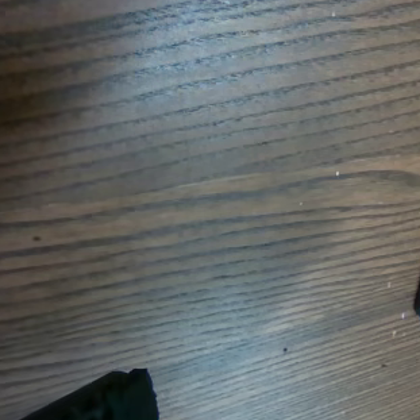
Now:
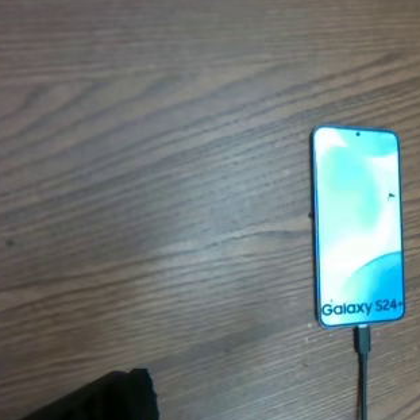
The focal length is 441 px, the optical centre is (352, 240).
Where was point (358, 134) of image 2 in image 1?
out of view
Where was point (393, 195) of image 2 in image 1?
out of view
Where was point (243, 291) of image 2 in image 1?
[325, 264]
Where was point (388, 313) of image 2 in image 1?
out of view
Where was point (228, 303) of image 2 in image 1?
[300, 282]
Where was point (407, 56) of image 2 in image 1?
out of view
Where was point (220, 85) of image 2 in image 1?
out of view
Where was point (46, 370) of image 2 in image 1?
out of view
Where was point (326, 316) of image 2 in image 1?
out of view
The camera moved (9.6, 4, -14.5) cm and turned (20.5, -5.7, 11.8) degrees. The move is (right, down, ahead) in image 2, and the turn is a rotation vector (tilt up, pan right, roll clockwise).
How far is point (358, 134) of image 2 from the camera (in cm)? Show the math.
Match in image 1: out of view, so can't triangulate
Depth ~ 35.2 cm
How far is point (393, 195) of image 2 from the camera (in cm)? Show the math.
Match in image 1: out of view, so can't triangulate
Depth ~ 36.2 cm
